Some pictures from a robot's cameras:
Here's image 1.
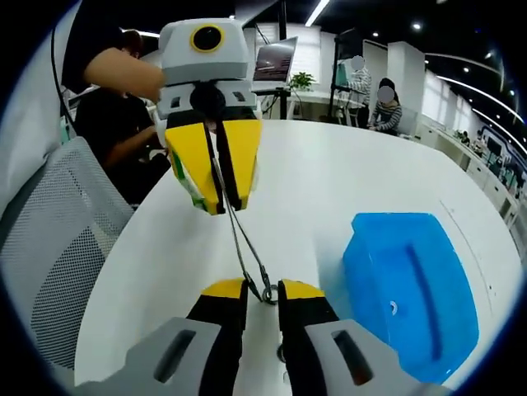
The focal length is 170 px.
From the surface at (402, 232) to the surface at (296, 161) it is 22.1 centimeters.
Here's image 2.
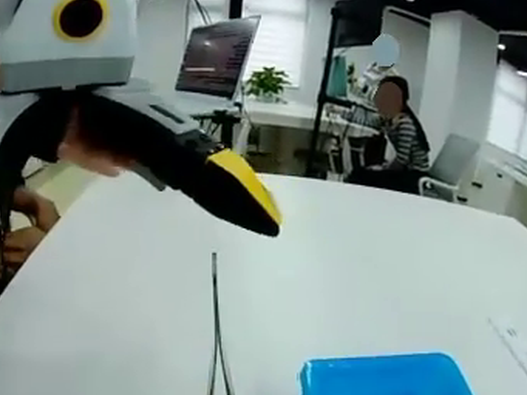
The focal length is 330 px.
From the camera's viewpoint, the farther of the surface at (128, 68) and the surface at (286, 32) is the surface at (286, 32).
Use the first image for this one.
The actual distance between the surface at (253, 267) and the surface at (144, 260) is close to 12.0 centimeters.
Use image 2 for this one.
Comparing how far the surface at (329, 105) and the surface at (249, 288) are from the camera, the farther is the surface at (329, 105).
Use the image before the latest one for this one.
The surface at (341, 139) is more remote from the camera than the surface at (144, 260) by 28.2 centimeters.
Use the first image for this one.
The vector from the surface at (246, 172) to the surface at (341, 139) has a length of 45.3 centimeters.
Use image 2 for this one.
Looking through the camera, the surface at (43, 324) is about 21.7 centimeters away.
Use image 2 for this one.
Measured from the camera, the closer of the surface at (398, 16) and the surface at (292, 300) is the surface at (292, 300).
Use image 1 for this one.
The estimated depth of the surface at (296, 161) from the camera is 31.3 centimeters.
